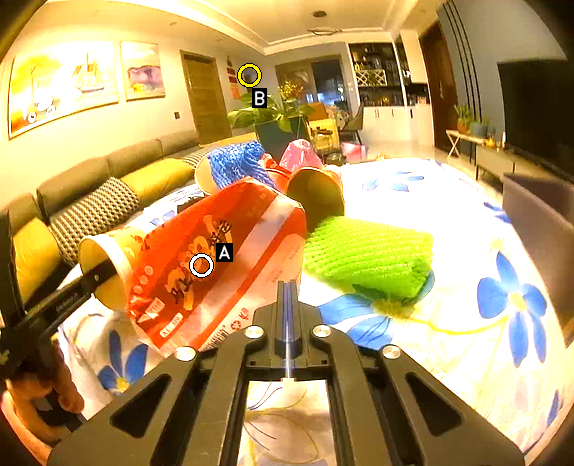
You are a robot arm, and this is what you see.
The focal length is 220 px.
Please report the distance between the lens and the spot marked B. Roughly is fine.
It's 4.10 m away.
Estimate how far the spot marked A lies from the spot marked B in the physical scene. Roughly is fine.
They're about 5.46 m apart.
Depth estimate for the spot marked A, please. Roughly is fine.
Looks like 0.13 m.
